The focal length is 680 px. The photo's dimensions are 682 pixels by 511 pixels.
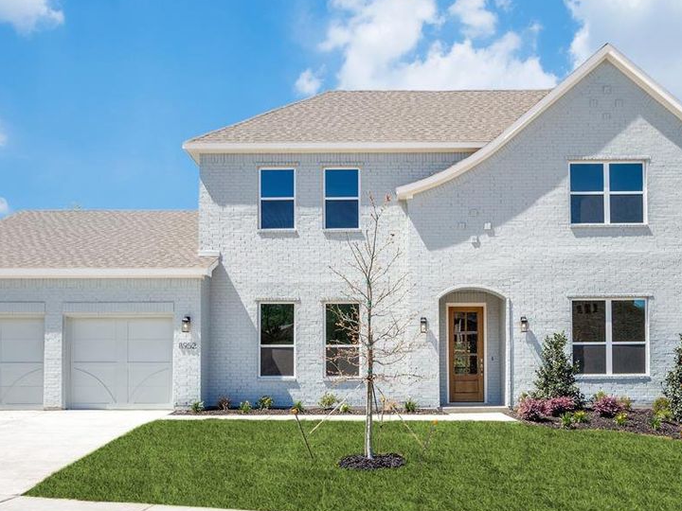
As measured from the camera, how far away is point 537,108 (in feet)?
55.3

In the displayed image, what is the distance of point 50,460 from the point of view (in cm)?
1115

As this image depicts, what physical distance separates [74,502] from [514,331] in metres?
11.2

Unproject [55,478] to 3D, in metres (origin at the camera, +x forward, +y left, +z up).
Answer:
(9.95, 4.20, -3.28)

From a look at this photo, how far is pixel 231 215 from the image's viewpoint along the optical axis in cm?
1782

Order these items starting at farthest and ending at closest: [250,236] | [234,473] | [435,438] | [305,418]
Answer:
1. [250,236]
2. [305,418]
3. [435,438]
4. [234,473]

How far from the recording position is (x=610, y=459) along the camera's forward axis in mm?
11460

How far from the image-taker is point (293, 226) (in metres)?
17.8

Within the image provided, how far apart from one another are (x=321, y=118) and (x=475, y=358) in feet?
25.2

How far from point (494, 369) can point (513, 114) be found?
7.24m

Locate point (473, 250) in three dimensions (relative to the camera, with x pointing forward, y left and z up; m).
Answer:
(16.94, -3.26, 0.13)

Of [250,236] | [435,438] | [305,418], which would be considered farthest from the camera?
[250,236]

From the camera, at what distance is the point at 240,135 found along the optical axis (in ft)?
58.9

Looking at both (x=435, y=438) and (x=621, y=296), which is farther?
(x=621, y=296)

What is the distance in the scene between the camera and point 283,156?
17.8 metres

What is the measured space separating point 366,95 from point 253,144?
16.5ft

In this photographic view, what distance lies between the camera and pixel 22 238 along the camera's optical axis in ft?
62.8

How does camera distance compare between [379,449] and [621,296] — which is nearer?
[379,449]

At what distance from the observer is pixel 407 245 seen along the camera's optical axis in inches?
673

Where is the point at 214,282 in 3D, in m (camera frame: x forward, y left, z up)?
(17.65, 3.28, -0.70)

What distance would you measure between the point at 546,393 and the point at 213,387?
817 cm

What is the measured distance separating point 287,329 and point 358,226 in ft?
10.6

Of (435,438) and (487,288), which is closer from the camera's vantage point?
(435,438)
